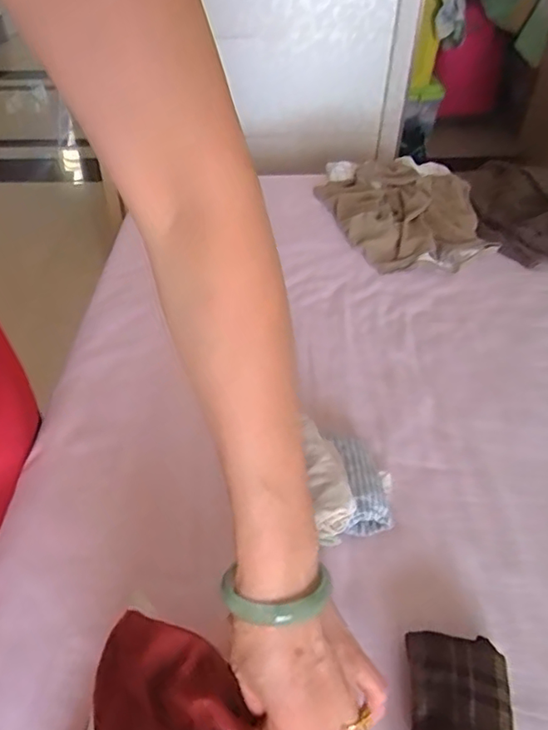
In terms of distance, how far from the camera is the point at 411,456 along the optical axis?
0.587 meters

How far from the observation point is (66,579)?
475 millimetres

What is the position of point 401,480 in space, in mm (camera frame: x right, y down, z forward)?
(123, 113, 564)

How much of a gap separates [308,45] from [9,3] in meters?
1.311

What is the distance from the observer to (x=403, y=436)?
60.8 cm

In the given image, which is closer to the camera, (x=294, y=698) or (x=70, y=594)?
(x=294, y=698)

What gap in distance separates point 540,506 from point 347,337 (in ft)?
0.947

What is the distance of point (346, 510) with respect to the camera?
1.574 feet

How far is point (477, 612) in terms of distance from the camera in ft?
1.573

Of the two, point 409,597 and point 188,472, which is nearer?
point 409,597

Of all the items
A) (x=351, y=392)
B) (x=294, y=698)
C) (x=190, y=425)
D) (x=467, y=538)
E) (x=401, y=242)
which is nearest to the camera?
(x=294, y=698)

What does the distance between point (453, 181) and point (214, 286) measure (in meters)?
0.881

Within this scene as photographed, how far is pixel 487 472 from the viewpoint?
1.891 ft

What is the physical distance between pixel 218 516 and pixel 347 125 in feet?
3.975

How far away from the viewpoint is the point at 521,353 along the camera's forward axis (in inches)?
28.22

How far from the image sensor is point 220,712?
0.348 m

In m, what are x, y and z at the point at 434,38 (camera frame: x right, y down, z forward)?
(0.489, -1.008, 1.660)

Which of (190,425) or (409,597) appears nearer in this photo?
(409,597)

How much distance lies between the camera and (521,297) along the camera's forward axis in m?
0.819

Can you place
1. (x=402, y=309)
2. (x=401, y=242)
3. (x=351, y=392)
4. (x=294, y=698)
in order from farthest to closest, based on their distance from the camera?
(x=401, y=242) > (x=402, y=309) > (x=351, y=392) > (x=294, y=698)

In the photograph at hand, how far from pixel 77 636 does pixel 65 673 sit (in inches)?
1.05

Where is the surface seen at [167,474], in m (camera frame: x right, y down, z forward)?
(-0.110, 0.110, 0.552)

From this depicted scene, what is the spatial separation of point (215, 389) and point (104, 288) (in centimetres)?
53.1
